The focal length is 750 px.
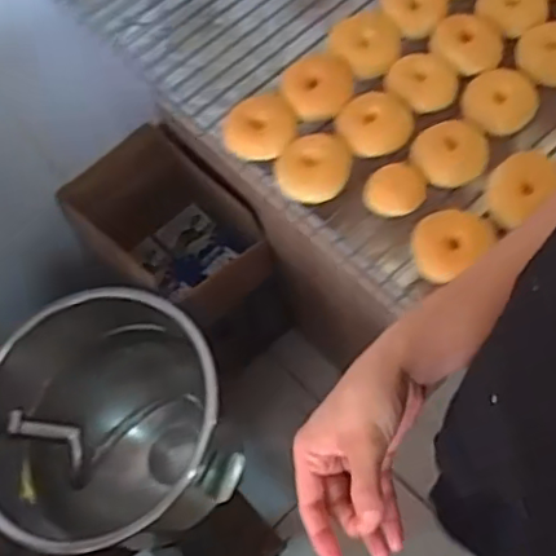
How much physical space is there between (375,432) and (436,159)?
1.066 feet

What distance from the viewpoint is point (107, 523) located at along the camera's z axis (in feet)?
3.82

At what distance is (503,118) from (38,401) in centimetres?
83.9

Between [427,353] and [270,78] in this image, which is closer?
[427,353]

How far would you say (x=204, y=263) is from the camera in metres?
1.31

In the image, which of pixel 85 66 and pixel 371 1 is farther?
pixel 85 66

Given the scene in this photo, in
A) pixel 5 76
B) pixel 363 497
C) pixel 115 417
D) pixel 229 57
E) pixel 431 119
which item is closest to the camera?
pixel 363 497

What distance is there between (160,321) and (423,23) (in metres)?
0.62

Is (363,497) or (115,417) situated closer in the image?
(363,497)

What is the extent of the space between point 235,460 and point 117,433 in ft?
1.05

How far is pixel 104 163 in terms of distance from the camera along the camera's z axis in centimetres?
114.0

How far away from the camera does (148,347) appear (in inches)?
48.68

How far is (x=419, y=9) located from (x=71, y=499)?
2.806 feet

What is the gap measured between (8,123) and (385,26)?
503 mm

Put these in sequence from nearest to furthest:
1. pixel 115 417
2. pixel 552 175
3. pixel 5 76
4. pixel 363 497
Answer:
pixel 363 497
pixel 552 175
pixel 5 76
pixel 115 417

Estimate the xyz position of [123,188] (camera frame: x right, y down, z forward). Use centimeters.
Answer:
(-23.6, -13.8, 118.1)

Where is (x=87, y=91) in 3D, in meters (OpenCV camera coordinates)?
(-0.251, -0.246, 1.024)

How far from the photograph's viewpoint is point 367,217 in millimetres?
715

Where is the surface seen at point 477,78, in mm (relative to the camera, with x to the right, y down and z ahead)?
(191, -191, 713)

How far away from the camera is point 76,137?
3.527ft

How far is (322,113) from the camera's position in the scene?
0.74 m

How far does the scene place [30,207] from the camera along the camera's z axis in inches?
43.63

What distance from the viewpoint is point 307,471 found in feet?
1.50
